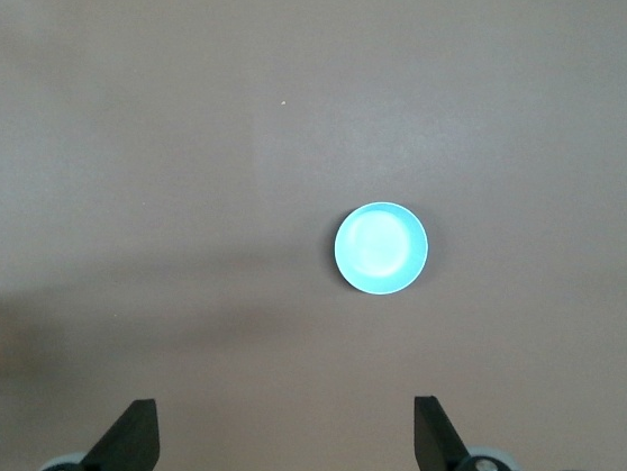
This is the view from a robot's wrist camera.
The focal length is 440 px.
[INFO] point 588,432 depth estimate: 63.0 centimetres.
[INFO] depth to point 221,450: 63.5 centimetres.
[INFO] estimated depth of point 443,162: 59.0 centimetres.
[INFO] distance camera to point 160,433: 63.1 centimetres.
